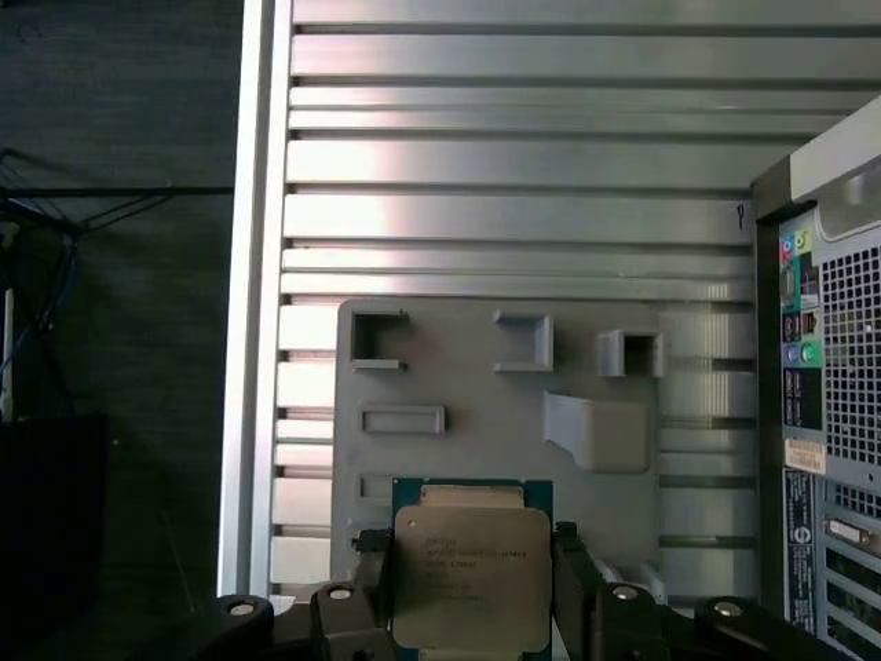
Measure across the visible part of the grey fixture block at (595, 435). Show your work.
Physical span ≈ 3.0 cm
Endpoints: (591, 473), (600, 402)
Apparent span = √((600 - 591)² + (473 - 402)²) = 72 px
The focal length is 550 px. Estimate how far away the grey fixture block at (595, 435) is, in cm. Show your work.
Distance from the camera = focal length × physical span / apparent span = 550 × 3.0 / 72 = 22.9 cm
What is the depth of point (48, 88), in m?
1.32
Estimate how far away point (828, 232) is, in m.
0.31
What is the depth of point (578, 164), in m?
0.39
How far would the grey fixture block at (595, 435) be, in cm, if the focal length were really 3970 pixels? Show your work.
Distance from the camera = focal length × physical span / apparent span = 3970 × 3.0 / 72 = 165.4 cm
